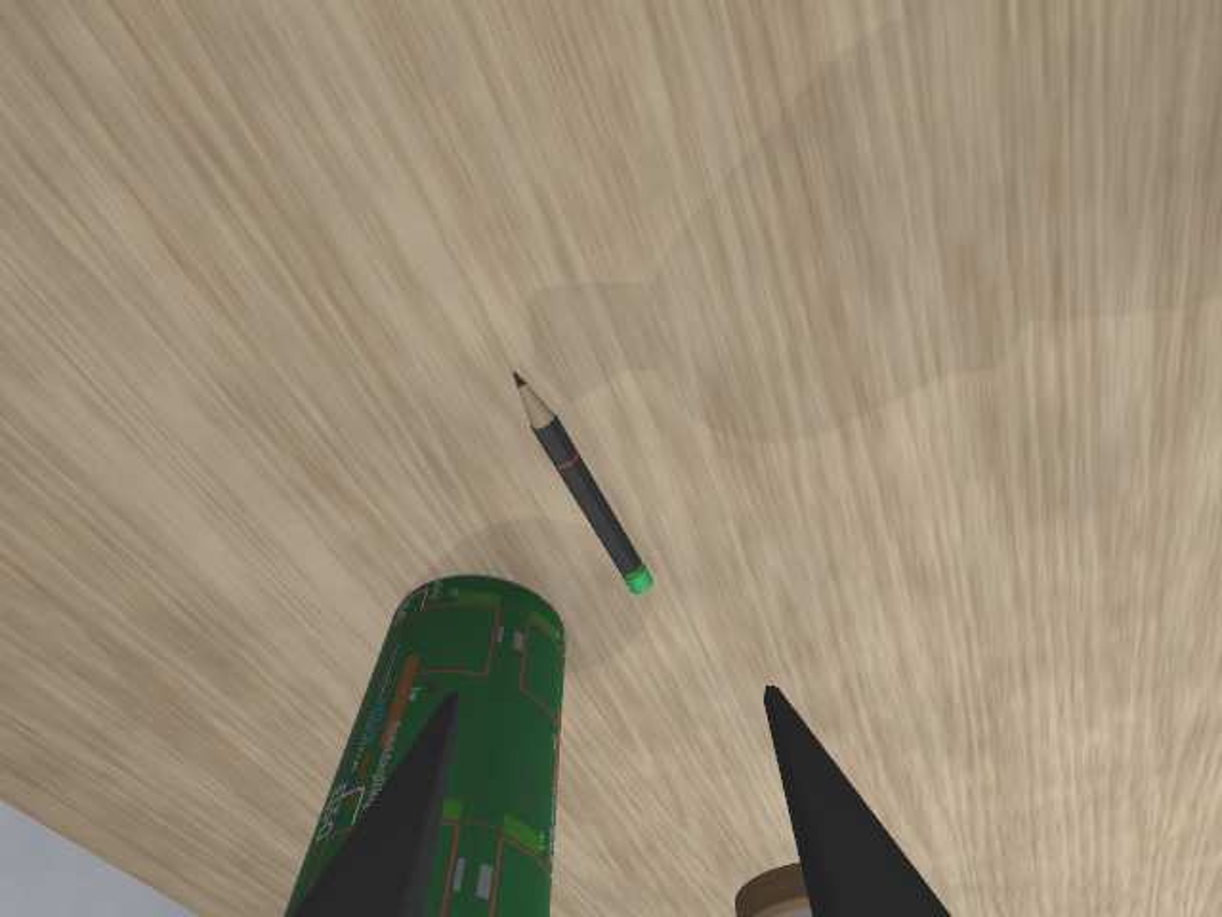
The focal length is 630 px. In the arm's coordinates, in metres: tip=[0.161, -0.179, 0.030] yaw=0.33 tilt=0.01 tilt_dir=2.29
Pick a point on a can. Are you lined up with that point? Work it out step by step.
Can: at (495, 747)
Going straight down, the gripper lands at: (608, 457)
Offset right in the picture ≈ -0.033 m
Offset up in the picture ≈ -0.051 m
Picture right, in the arm's axes = (cos(yaw), sin(yaw)) = (cos(0.33), sin(0.33)) = (0.946, 0.324)
Picture up, in the arm's axes = (-sin(yaw), cos(yaw)) = (-0.324, 0.946)
Move = offset right × picture right + offset up × picture up = -0.033 × (0.946, 0.324) + (-0.051) × (-0.324, 0.946) = (-0.015, -0.059) m
Target = tip + move = (0.161, -0.179) + (-0.015, -0.059) = (0.146, -0.238) m
Length of the move = √((-0.015)² + (-0.059)²) = 0.061 m
Lined up (within 0.02 m)? 0.061 ≥ 0.02, so no
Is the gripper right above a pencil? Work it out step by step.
Pencil: at (585, 490)
Going straight down, the gripper lands at: (608, 457)
Offset right in the picture ≈ -0.009 m
Offset up in the picture ≈ -0.007 m
Picture right, in the arm's axes = (cos(yaw), sin(yaw)) = (cos(0.33), sin(0.33)) = (0.946, 0.324)
Picture up, in the arm's axes = (-sin(yaw), cos(yaw)) = (-0.324, 0.946)
Move = offset right × picture right + offset up × picture up = -0.009 × (0.946, 0.324) + (-0.007) × (-0.324, 0.946) = (-0.006, -0.010) m
Target = tip + move = (0.161, -0.179) + (-0.006, -0.010) = (0.155, -0.189) m
Length of the move = √((-0.006)² + (-0.010)²) = 0.012 m
Lined up (within 0.02 m)? 0.012 < 0.02, so yes
